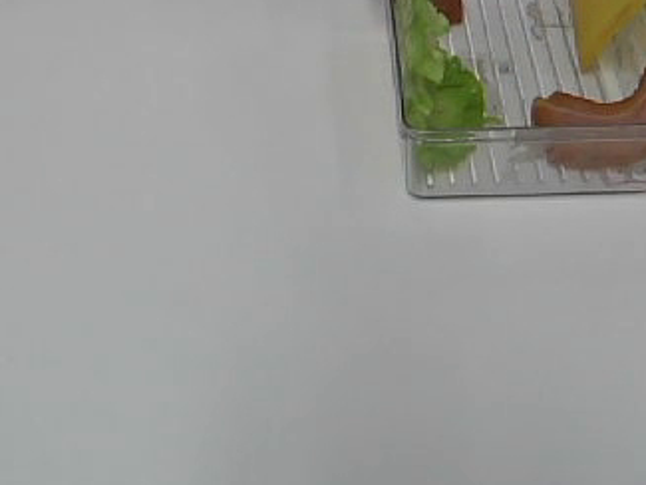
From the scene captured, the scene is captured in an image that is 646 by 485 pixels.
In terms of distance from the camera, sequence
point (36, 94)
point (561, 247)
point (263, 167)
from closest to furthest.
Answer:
point (561, 247) < point (263, 167) < point (36, 94)

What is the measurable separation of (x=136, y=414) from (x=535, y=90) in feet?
0.899

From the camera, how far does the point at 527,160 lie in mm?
461

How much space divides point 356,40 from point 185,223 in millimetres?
160

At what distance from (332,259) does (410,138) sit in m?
0.066

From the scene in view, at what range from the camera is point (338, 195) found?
478 mm

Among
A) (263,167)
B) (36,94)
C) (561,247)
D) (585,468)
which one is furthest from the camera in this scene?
(36,94)

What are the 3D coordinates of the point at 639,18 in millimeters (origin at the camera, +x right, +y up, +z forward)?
(165, 117, 514)

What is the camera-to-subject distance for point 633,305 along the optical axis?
436mm

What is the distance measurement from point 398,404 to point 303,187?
0.422ft

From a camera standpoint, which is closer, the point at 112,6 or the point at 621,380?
the point at 621,380

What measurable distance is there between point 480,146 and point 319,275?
0.096 m

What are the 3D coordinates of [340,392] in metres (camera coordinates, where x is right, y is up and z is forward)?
(0.007, -0.062, 0.406)

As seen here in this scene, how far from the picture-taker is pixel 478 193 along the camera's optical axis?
477mm

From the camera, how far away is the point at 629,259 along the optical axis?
45.3 cm

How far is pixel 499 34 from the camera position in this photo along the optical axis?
1.820 ft

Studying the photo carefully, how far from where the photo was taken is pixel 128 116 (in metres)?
0.512

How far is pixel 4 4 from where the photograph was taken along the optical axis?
0.572m

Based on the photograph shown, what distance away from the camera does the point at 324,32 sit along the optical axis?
1.826ft

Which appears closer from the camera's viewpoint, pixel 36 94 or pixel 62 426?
pixel 62 426

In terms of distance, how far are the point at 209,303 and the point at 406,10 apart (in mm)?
176

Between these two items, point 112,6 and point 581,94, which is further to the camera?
point 112,6

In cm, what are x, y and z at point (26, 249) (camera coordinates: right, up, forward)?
(-13.7, -0.3, 45.4)
